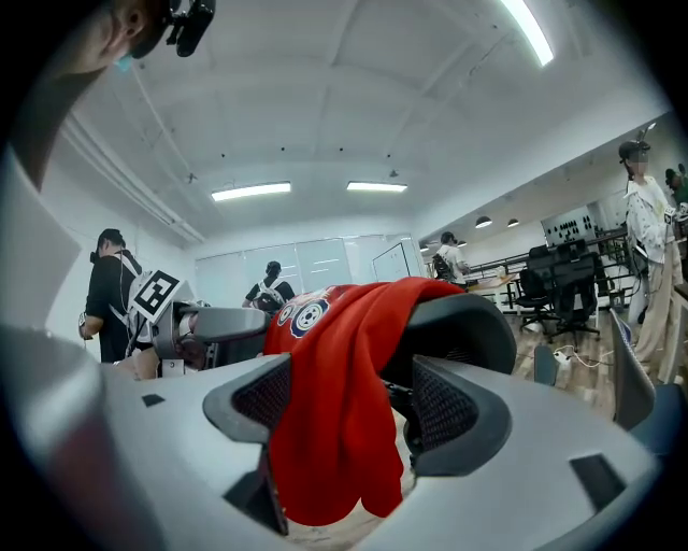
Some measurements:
The depth at the point at (378, 239) is 4.15 metres.
The point at (280, 161) lies at roughly 2.62 metres from the camera.
In this image, the depth of the point at (233, 201) is roughly 2.90 metres.
